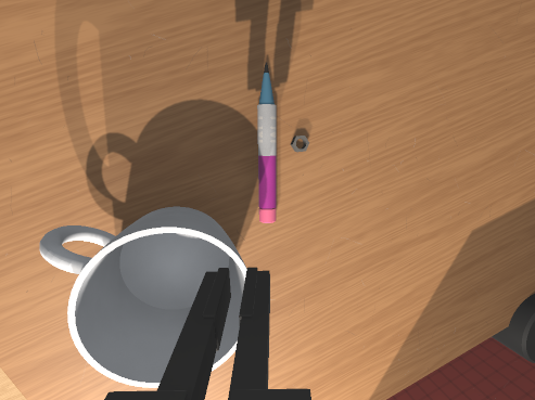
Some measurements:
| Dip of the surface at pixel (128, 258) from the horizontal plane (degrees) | 0 |
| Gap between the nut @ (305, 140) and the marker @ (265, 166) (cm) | 1.4 |
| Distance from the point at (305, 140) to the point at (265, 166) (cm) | 4.1 |
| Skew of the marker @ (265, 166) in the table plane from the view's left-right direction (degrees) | 89 |
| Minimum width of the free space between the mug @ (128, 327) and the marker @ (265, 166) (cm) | 2.9 |
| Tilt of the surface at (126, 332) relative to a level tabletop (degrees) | 86 |
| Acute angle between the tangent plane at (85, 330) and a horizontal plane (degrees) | 89 |
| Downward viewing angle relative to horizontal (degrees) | 73 |
